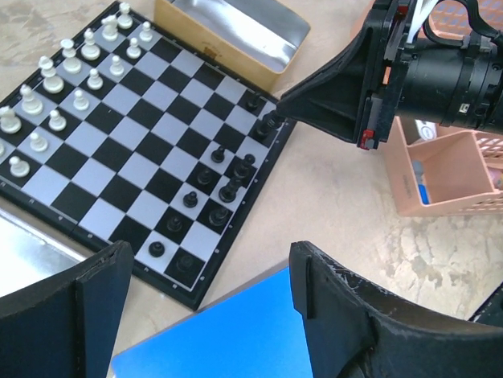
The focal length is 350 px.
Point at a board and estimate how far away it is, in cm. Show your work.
Location: (106, 185)
Opposite edges: (27, 79), (248, 211)
Size in the image = sqrt((248 - 27)^2 + (211 - 79)^2) = 257 px
Real size ≈ 28.2 cm
Distance from the camera = focal length * real size / size in the image = 350 * 28.2 / 257 = 38.4 cm
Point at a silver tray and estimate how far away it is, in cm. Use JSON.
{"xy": [250, 20], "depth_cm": 51.1}
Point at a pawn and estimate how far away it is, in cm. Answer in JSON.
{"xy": [94, 83], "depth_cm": 38.4}
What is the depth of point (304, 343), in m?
0.351
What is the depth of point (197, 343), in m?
0.329
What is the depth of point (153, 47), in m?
0.430
